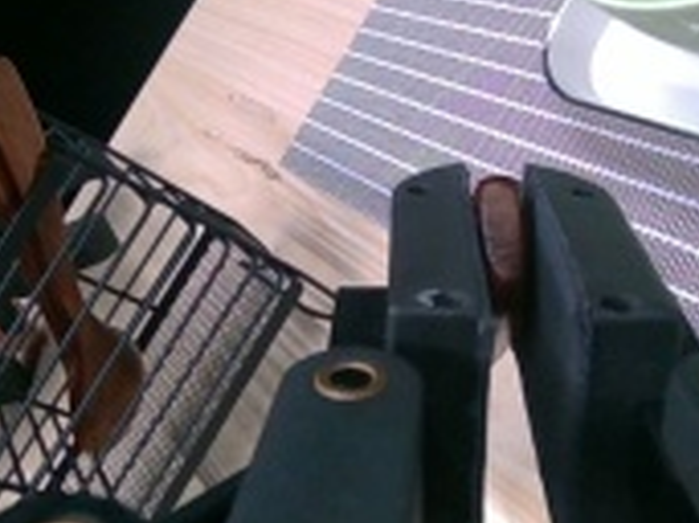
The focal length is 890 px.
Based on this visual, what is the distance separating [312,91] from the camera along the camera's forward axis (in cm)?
43.9

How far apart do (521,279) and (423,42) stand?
30.6 centimetres

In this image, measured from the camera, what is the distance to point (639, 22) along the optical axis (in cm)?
21.8

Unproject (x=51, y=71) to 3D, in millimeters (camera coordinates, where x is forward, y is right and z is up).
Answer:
(1145, -382, 246)

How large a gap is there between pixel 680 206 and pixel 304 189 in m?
0.191

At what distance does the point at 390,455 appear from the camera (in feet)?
0.207

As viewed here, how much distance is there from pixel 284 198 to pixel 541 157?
0.485 feet

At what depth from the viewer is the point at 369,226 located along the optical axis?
14.36 inches

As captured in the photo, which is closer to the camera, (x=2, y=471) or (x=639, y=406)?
(x=639, y=406)

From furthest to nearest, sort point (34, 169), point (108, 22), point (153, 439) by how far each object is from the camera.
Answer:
point (108, 22), point (153, 439), point (34, 169)

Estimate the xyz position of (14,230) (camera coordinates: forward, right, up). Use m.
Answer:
(0.273, -0.100, 0.010)

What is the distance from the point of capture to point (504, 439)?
0.907 feet

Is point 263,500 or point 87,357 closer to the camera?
point 263,500

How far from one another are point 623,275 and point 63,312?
26.5 centimetres

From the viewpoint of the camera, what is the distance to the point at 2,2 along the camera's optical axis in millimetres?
1084

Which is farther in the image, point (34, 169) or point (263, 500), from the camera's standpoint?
point (34, 169)

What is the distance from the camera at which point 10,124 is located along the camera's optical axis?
255 mm

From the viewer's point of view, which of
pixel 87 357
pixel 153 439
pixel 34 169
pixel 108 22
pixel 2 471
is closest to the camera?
pixel 34 169

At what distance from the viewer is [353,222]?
0.374 metres

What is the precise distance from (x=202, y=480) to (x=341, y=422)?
32.9 cm

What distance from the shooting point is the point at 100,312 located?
497 millimetres

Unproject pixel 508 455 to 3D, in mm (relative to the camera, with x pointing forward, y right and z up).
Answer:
(274, 49, -58)

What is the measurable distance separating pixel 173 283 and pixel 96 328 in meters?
0.068
